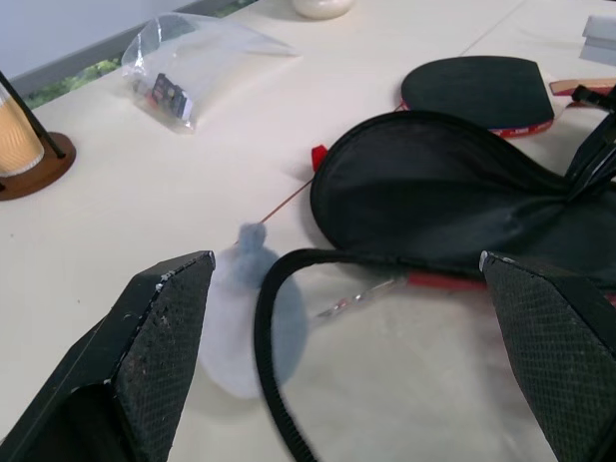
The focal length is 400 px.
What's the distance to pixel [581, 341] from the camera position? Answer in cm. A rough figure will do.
6 cm
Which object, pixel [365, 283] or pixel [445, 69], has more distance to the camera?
pixel [445, 69]
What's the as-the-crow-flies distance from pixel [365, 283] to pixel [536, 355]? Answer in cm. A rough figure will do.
20 cm
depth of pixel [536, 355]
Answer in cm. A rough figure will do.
8 cm
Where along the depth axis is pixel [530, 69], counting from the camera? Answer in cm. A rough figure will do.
42 cm
